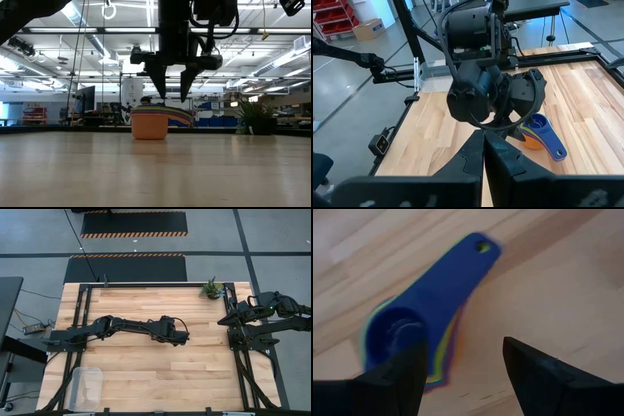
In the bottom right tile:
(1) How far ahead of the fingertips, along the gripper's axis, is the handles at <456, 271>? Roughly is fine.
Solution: 4 cm.
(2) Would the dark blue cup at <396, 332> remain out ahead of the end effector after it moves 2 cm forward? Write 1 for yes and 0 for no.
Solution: 1
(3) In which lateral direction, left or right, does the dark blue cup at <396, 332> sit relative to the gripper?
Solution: Left.
